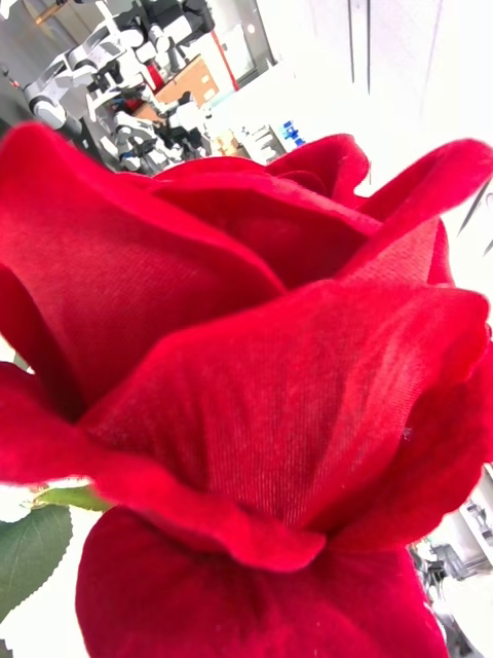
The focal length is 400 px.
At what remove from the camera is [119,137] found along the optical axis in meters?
3.547

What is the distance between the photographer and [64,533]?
1.263ft

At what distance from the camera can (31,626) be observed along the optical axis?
383mm

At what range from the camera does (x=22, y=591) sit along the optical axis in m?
0.361

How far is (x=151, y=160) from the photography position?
12.160ft

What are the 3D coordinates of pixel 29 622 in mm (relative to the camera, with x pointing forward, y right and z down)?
(383, -207, 282)

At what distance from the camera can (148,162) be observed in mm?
3727

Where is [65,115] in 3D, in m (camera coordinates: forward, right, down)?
(2.562, -1.151, -1.374)

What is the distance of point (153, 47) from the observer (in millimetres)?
2357

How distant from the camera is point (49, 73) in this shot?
2329mm

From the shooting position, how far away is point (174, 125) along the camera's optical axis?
3445mm
